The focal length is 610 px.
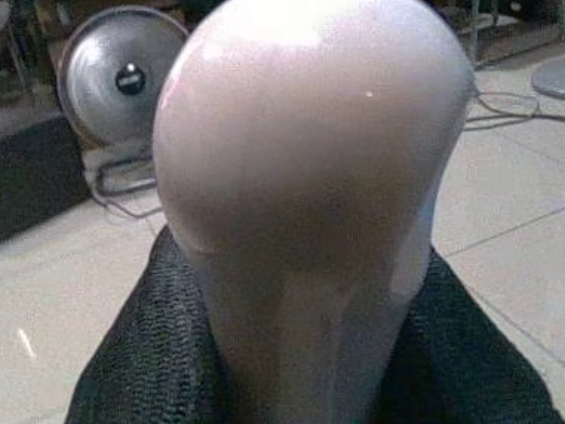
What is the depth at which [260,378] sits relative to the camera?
0.201 feet

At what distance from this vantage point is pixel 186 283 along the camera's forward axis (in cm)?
6.7

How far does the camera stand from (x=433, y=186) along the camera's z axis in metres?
0.065

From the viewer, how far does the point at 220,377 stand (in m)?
0.063

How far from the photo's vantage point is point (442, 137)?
0.065 meters

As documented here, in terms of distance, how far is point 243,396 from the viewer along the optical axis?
0.064 m

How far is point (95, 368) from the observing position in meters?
0.069

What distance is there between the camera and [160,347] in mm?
61

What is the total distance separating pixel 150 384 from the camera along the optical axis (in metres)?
0.059
